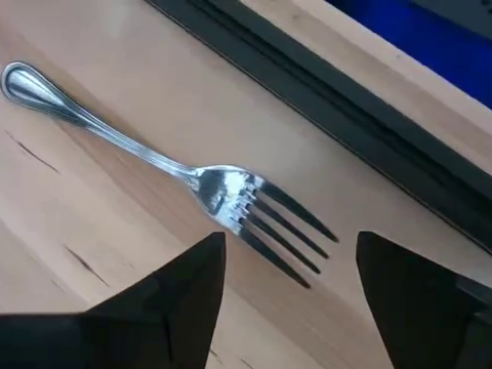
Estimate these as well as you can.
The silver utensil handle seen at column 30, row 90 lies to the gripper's left.
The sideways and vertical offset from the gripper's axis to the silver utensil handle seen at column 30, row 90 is 0.132m to the left and 0.043m up.
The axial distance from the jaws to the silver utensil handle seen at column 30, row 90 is 0.084m.
